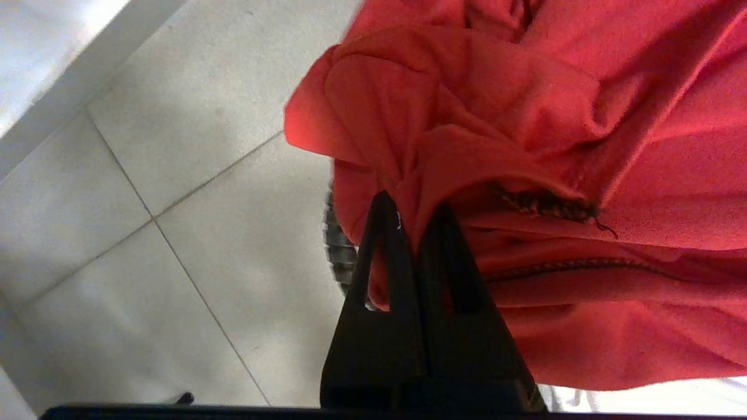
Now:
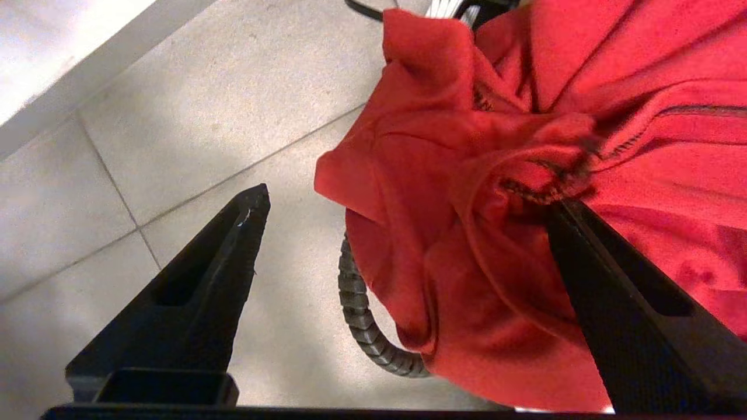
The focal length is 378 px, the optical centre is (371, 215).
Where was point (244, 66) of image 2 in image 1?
[242, 45]
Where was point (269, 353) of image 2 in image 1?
[290, 336]
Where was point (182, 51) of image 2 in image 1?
[180, 35]
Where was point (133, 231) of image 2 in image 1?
[149, 222]
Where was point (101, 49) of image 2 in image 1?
[100, 40]
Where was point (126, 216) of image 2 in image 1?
[140, 208]
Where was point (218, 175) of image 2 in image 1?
[226, 160]
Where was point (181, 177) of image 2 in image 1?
[189, 165]
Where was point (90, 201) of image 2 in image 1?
[106, 195]
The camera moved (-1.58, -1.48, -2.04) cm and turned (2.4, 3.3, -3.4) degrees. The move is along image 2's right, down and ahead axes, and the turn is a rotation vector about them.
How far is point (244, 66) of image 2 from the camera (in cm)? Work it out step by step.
Match in image 1: (242, 45)
Lens distortion: small
Corrected for the turn = (242, 45) rotated by (-2.4, -3.3, 3.4) degrees = (230, 52)
Shift in x = 230 - 244 = -14 px
Pixels from centre = 230 - 371 = -141 px
Depth = (focal length × move right - pixels from centre × move ahead) / shift = (378 × (-1.58) - (-141) × (-2.04)) / (-14) = (-597.24 - 287.64) / (-14) = -884.88 / (-14) = 63.2 cm
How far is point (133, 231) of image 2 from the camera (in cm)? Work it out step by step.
Match in image 1: (149, 222)
Lens distortion: small
Corrected for the turn = (149, 222) rotated by (-2.4, -3.3, 3.4) degrees = (118, 224)
Shift in x = 118 - 133 = -15 px
Pixels from centre = 118 - 371 = -253 px
Depth = (focal length × move right - pixels from centre × move ahead) / shift = (378 × (-1.58) - (-253) × (-2.04)) / (-15) = (-597.24 - 516.12) / (-15) = -1113.36 / (-15) = 74.2 cm
